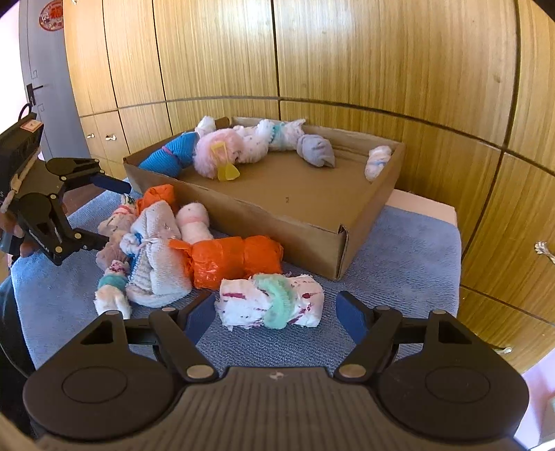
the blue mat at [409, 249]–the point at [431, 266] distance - 28 mm
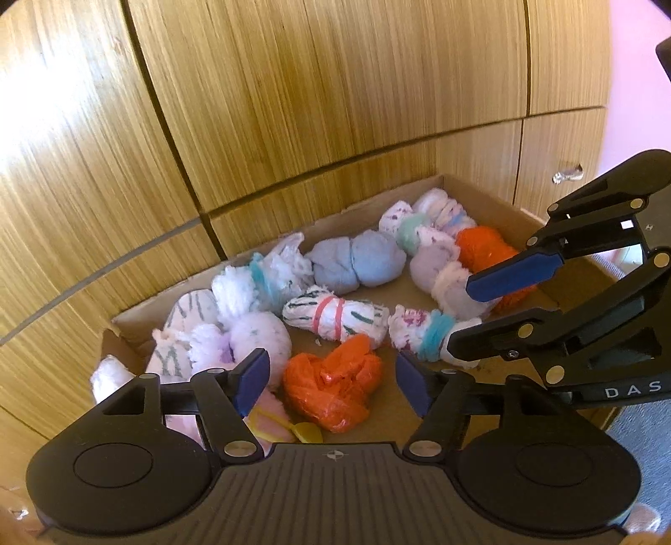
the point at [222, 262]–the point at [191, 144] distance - 92 mm
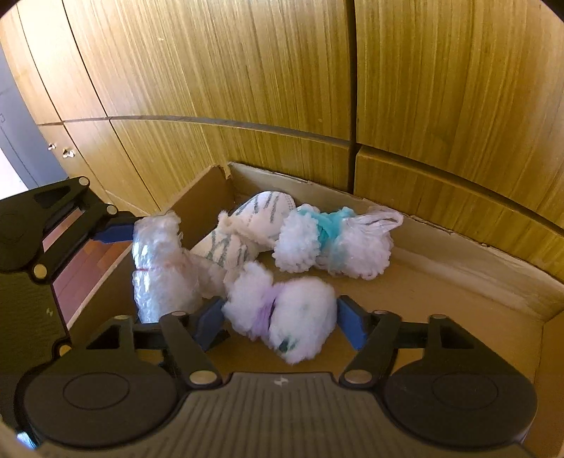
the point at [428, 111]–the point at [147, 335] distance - 154 mm
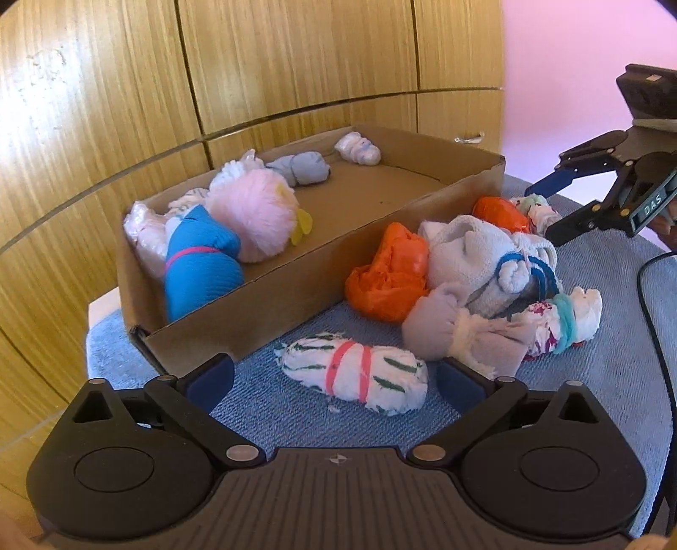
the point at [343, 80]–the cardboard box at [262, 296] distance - 334 mm
